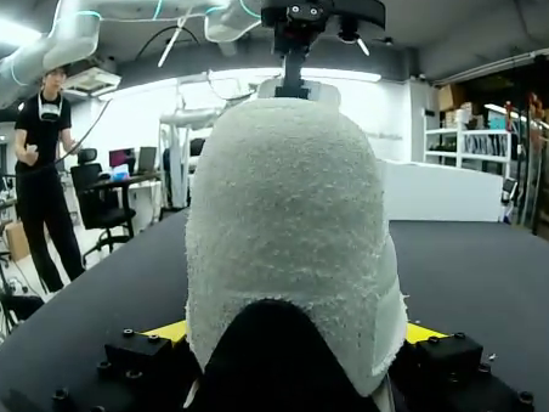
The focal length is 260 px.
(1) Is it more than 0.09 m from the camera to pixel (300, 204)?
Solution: No
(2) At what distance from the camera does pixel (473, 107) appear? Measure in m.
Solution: Around 3.091 m.
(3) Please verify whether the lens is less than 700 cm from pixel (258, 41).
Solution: Yes
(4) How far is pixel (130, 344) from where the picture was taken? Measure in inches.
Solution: Pixel (130, 344) sits about 2.6 in away.
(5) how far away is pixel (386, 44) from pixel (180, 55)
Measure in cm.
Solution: Close to 395.8 cm.
